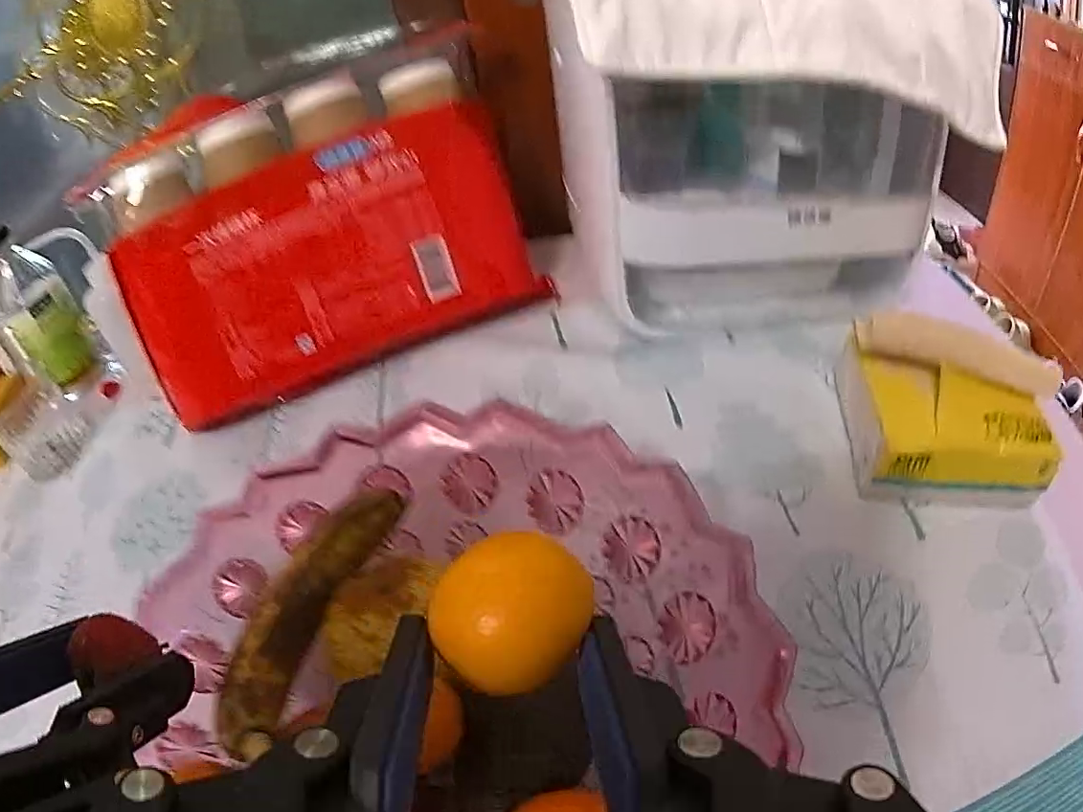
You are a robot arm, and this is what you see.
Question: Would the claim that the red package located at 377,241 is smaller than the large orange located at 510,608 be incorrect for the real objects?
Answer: yes

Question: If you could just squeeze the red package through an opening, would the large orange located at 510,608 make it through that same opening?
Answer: yes

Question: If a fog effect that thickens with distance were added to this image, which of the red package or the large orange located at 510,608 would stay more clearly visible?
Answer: the large orange

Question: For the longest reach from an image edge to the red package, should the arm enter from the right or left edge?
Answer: right

